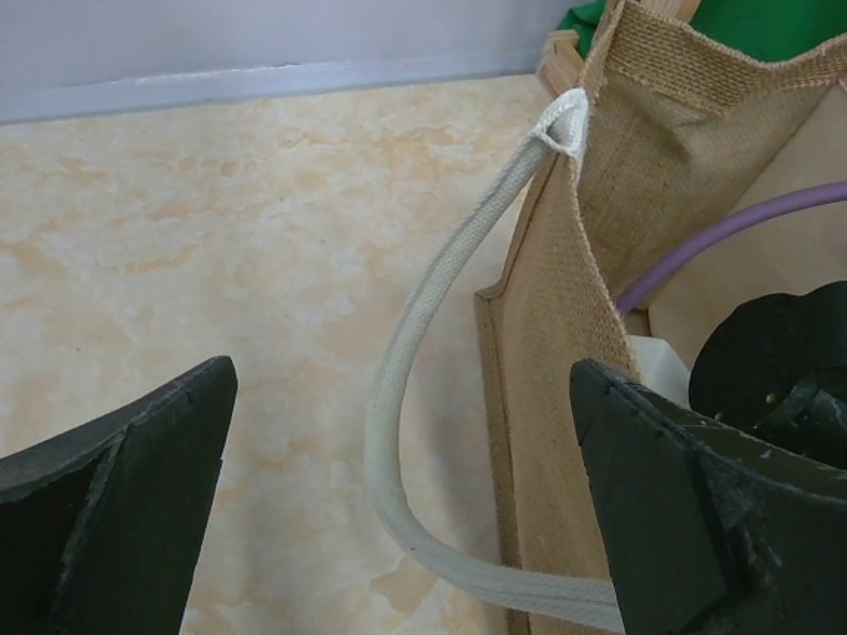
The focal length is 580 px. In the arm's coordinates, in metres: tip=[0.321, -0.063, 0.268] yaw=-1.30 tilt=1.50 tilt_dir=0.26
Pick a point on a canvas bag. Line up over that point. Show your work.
Canvas bag: at (705, 132)
Where the gripper would land: (377, 570)
Error right in the image ≈ 0.145 m
Error up in the image ≈ 0.153 m
Image right, in the arm's axes = (cos(yaw), sin(yaw)) = (cos(-1.30), sin(-1.30)) = (0.267, -0.964)
Image up, in the arm's axes = (-sin(yaw), cos(yaw)) = (0.964, 0.267)
Move = error right · image right + error up · image up = 0.145 · (0.267, -0.964) + 0.153 · (0.964, 0.267) = (0.186, -0.099) m
Target = tip + move = (0.321, -0.063) + (0.186, -0.099) = (0.507, -0.162) m
Distance to move = √(0.186² + (-0.099)²) = 0.211 m
Already lined up (within 0.02 m)? 0.211 ≥ 0.02, so no
